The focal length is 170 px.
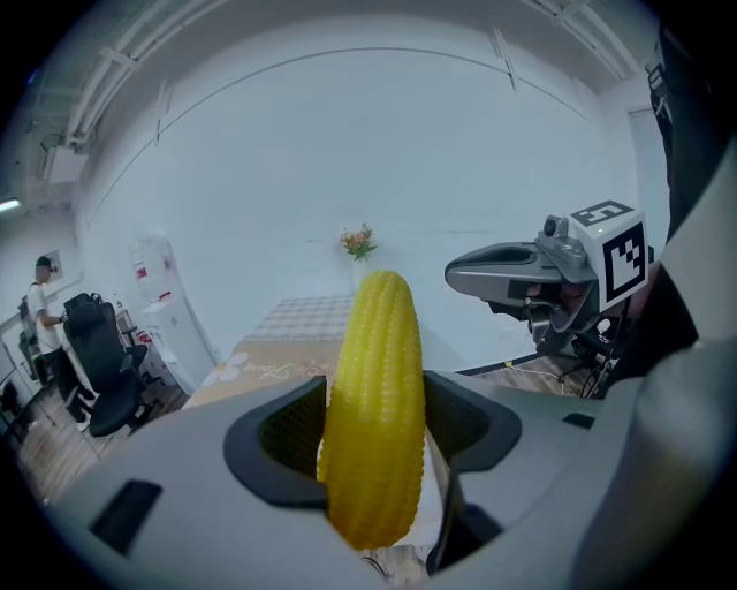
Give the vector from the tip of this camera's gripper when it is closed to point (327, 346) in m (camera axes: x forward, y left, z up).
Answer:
(0.441, 0.146, -0.128)

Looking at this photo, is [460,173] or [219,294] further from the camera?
[219,294]

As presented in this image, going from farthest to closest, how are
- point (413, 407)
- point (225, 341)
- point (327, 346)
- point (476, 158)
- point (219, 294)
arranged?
point (225, 341) > point (219, 294) > point (476, 158) > point (327, 346) > point (413, 407)

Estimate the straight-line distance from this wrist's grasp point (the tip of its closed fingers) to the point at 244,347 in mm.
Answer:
658

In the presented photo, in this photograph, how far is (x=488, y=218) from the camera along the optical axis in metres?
0.80

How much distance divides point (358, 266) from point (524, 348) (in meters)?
1.51

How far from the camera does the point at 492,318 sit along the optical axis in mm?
1022

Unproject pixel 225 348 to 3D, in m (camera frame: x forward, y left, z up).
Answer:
(1.120, 1.153, -0.459)

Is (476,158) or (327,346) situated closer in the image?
(327,346)

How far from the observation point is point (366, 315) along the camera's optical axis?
10.9cm

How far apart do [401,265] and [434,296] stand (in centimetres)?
27.2

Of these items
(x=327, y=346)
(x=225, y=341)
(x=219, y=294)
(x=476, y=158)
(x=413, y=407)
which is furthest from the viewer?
(x=225, y=341)

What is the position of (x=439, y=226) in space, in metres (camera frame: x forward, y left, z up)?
(0.826, -0.357, 0.333)

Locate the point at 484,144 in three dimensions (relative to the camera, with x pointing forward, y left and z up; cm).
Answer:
(65.5, -60.8, 77.9)

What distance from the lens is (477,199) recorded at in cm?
76.9

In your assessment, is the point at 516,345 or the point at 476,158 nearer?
the point at 476,158

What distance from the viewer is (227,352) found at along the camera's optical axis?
3.704 feet

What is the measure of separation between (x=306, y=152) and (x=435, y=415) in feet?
3.38

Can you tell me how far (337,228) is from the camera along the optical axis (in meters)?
0.83

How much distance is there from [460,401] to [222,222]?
1247 mm

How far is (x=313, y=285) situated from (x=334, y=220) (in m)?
0.36

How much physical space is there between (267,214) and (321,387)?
0.98m

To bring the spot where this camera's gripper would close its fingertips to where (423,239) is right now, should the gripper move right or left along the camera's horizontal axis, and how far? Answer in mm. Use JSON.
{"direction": "right", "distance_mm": 267}

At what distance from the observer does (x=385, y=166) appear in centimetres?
72.5

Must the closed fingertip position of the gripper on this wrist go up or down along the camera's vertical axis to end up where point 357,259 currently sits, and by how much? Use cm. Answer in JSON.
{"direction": "up", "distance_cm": 20.4}

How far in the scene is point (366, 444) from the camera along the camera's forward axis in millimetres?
71

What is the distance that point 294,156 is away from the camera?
697 mm
